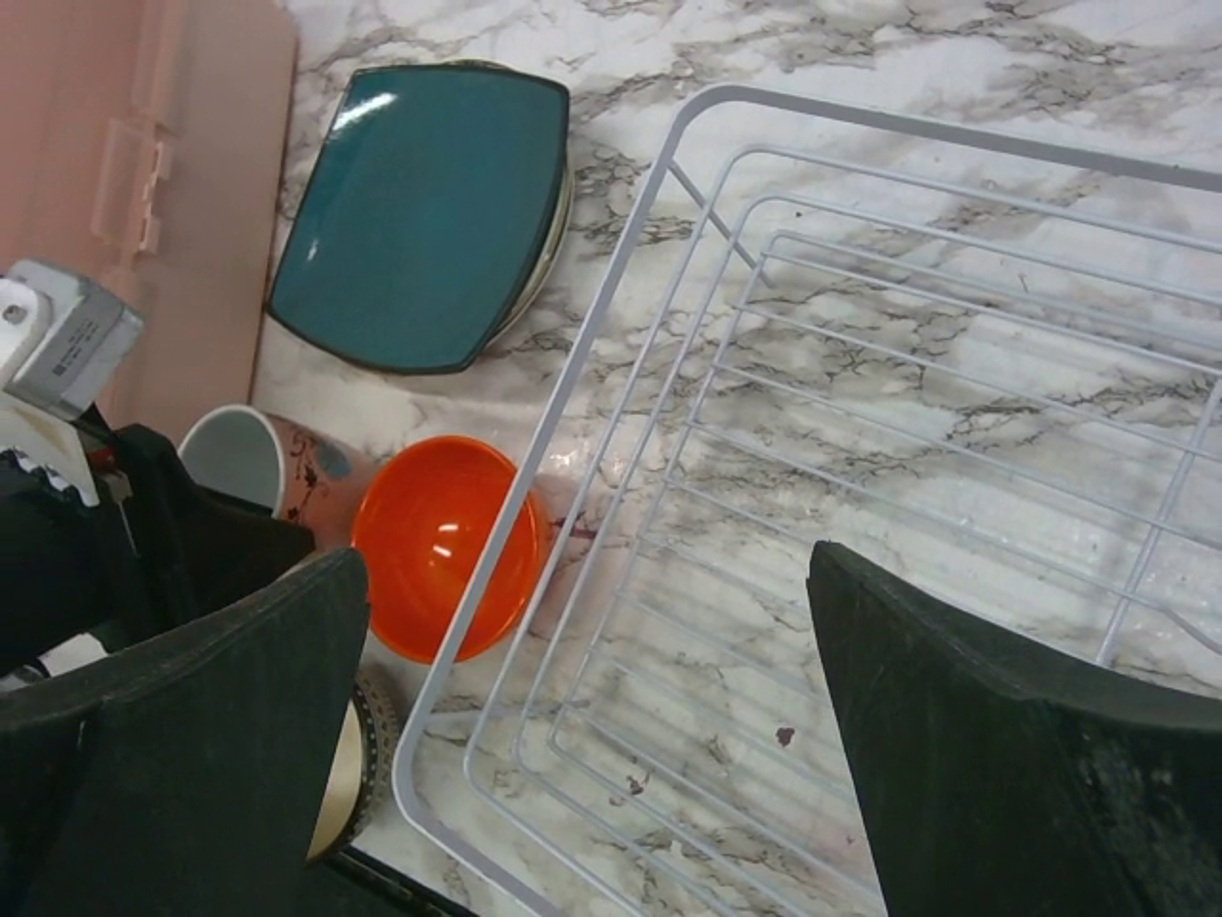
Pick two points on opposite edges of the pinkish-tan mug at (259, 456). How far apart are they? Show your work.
Actual size ≈ 9.2 cm
Edges: (196, 423), (356, 508)
Size in pixels = √((356 − 196)² + (508 − 423)²) = 181 px
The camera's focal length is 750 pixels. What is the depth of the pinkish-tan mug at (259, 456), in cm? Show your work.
Distance from the camera = focal length × actual size / size in pixels = 750 × 9.2 / 181 = 38.1 cm
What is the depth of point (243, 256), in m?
0.504
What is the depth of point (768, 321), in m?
0.381
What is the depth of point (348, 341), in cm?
44.0
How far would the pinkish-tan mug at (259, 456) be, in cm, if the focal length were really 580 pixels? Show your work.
Distance from the camera = focal length × actual size / size in pixels = 580 × 9.2 / 181 = 29.5 cm
